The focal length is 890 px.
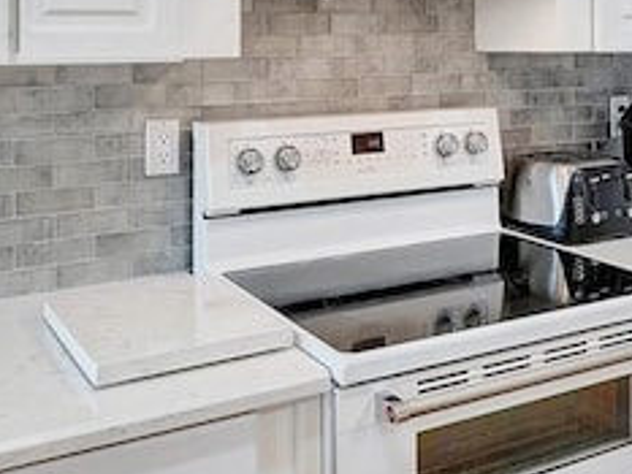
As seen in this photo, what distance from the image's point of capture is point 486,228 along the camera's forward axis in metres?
2.15

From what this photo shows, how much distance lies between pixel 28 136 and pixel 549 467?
45.1 inches

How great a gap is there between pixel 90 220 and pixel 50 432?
0.69m

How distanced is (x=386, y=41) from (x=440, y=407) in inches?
38.5

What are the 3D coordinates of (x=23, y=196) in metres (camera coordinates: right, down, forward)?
(-0.57, -0.08, 1.75)

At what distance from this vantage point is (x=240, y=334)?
1457 mm

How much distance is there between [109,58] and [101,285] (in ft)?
1.68

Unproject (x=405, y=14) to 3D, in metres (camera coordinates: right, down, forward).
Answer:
(0.22, -0.54, 2.11)

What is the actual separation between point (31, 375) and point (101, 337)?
12 centimetres

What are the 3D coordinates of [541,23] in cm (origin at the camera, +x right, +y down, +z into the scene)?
(53, -50, 203)

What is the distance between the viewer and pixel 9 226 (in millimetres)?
1745

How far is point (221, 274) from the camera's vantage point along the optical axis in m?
1.85

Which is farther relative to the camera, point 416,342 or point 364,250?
point 364,250

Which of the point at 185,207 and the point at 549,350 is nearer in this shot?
the point at 549,350

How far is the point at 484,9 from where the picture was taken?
2.19m

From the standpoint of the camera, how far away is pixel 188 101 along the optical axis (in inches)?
73.8

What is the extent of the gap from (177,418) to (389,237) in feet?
2.86

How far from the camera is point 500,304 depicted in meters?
1.67

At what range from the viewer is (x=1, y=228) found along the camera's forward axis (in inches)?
68.4

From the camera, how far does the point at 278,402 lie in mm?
1354

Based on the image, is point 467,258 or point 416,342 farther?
point 467,258
